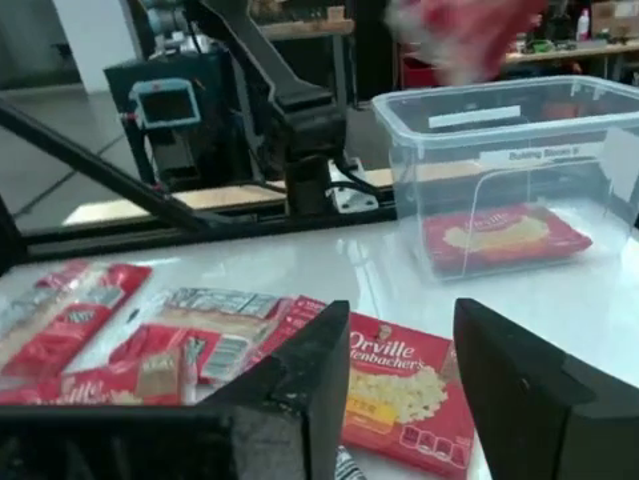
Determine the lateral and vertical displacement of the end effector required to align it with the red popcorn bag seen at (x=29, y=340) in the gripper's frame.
left 28.1 cm; down 14.3 cm

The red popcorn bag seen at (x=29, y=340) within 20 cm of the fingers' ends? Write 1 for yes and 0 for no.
0

